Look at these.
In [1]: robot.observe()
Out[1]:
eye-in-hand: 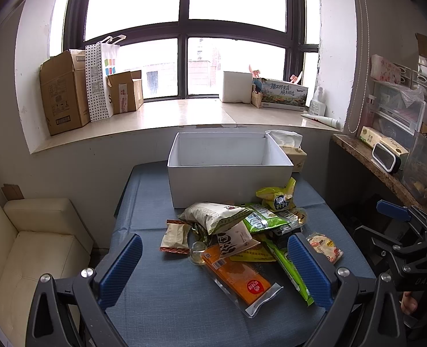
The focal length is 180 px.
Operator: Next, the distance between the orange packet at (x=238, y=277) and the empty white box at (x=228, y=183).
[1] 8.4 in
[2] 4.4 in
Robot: 1
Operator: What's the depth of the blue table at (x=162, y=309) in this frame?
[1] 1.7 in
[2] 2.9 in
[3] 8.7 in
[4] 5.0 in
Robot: 3
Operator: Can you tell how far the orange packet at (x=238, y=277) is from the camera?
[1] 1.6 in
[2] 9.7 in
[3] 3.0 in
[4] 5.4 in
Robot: 2
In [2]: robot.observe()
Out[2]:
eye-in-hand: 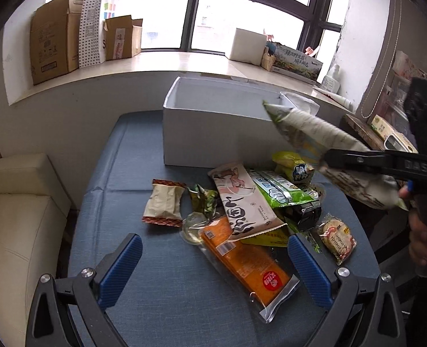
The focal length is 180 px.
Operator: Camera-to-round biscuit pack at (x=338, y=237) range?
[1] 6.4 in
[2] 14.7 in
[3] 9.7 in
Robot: 3
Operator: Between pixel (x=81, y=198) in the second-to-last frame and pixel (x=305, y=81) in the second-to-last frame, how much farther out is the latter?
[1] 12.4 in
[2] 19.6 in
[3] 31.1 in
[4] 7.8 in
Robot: 1
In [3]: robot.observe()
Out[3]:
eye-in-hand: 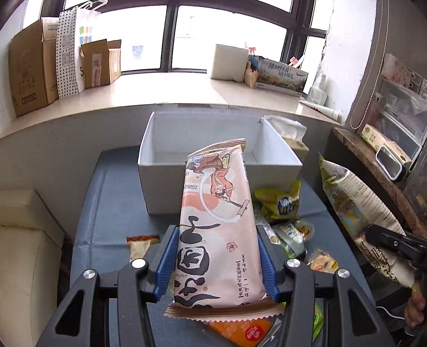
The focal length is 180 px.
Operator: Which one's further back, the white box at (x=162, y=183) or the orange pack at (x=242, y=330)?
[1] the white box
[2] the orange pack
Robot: 1
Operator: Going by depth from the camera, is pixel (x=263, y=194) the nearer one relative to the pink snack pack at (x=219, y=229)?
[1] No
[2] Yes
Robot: 1
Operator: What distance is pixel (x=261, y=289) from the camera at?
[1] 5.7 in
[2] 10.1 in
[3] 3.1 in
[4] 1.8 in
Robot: 3
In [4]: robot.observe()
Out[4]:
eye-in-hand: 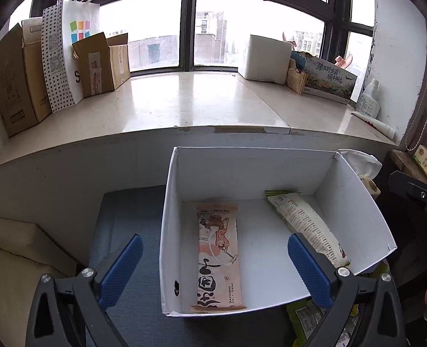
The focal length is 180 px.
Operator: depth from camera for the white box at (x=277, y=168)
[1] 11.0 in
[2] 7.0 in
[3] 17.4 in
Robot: 1
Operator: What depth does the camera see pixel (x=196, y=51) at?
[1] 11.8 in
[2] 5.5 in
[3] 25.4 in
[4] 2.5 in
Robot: 3
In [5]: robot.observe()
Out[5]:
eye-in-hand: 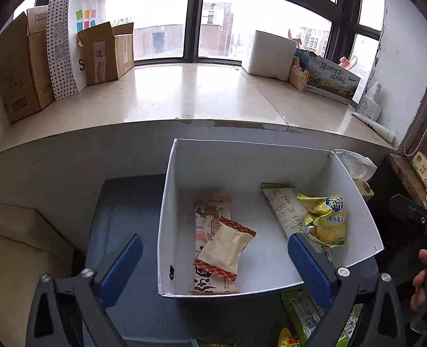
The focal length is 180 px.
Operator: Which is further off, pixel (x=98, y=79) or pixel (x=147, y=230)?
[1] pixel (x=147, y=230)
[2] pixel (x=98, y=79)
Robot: 2
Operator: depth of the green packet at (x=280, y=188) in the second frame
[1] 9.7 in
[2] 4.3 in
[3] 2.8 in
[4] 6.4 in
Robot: 1
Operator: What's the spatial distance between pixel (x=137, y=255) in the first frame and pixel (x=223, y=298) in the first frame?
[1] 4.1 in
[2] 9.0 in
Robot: 2
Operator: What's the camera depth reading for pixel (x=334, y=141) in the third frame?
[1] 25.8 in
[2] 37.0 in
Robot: 1
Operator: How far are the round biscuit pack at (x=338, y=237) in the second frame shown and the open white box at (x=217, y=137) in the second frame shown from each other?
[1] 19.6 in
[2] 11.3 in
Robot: 2
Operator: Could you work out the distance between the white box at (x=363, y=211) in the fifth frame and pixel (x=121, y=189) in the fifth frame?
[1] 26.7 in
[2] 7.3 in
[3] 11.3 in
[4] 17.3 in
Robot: 4
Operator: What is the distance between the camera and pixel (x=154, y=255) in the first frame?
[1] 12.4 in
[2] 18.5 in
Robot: 1
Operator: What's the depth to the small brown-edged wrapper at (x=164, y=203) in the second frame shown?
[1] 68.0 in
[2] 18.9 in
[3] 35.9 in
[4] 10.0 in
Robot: 4
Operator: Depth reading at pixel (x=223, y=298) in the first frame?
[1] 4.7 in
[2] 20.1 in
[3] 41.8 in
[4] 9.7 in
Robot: 4
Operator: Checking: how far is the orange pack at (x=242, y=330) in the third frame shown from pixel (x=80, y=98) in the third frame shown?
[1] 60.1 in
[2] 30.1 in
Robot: 2
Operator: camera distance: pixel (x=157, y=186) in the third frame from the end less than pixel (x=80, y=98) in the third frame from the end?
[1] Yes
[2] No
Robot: 1
